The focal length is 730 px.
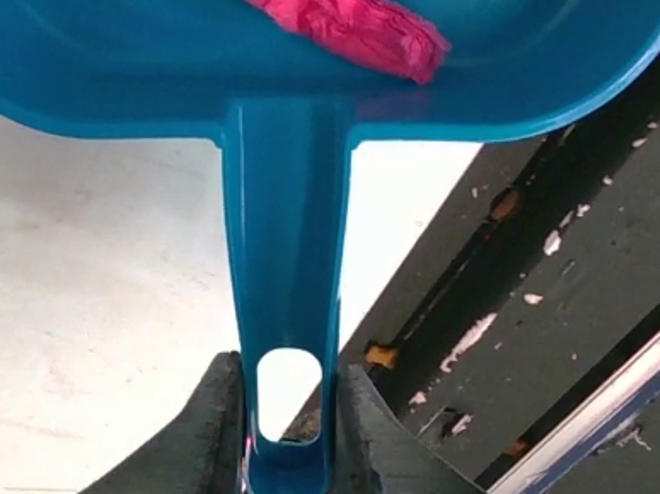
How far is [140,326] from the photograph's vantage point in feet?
0.628

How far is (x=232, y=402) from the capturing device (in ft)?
0.366

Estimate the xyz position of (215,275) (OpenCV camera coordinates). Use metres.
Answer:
(-0.029, 0.007, 0.182)

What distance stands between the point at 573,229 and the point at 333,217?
0.265 feet

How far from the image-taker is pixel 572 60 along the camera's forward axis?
12.0 cm

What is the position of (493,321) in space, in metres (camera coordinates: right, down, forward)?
(0.043, 0.020, 0.194)

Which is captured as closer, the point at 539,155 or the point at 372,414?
the point at 372,414

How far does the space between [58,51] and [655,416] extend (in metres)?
0.190

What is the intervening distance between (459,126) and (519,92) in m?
0.013

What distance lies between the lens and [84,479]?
0.233 metres

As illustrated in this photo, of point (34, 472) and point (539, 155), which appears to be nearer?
point (539, 155)

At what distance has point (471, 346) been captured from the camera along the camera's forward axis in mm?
200

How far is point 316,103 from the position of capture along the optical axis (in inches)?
4.55

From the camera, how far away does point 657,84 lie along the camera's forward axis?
15.7cm

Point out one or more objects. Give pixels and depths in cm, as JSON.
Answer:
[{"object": "blue dustpan", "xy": [92, 29], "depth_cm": 13.0}]

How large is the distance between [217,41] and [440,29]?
40mm

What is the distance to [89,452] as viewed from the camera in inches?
8.85

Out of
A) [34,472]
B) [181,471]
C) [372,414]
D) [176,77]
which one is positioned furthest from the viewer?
[34,472]
